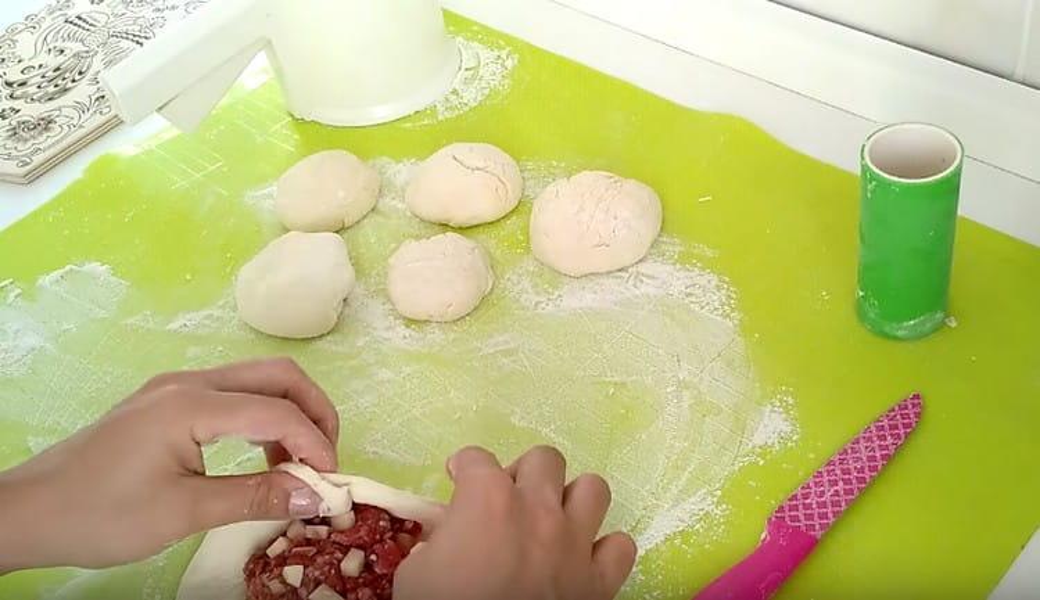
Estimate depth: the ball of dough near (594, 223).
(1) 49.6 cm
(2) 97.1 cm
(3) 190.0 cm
2

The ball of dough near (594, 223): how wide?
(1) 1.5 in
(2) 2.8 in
2

